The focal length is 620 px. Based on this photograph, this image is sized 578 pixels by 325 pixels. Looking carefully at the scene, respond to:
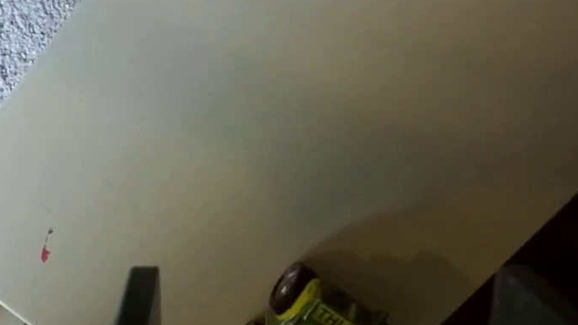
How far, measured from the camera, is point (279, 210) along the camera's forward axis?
0.34 m

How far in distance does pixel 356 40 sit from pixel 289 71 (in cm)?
3.6

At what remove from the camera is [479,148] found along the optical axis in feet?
1.13

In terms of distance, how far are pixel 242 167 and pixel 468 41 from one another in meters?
0.13

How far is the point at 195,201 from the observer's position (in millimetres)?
330

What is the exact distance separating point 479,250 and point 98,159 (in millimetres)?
212

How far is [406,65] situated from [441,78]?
2.0 cm

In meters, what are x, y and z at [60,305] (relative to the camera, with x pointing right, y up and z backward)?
(-0.128, -0.080, -0.331)

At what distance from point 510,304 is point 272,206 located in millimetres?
191

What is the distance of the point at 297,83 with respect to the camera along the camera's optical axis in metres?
0.33

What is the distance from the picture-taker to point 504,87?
339 millimetres

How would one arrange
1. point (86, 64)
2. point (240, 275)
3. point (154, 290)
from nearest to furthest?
point (154, 290)
point (86, 64)
point (240, 275)

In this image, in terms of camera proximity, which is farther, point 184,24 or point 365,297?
point 365,297

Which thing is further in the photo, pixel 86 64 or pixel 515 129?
pixel 515 129

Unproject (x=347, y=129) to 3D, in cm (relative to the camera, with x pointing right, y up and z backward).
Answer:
(3.0, 1.7, -33.3)

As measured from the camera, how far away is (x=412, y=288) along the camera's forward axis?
355mm

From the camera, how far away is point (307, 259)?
344 mm

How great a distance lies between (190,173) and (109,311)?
9.2 centimetres

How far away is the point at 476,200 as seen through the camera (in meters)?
0.35

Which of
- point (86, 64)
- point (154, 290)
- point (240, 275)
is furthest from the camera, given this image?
point (240, 275)

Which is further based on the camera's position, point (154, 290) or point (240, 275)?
point (240, 275)

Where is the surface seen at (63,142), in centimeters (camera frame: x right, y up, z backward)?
(-11.8, 1.1, -31.6)

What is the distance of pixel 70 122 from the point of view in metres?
0.31
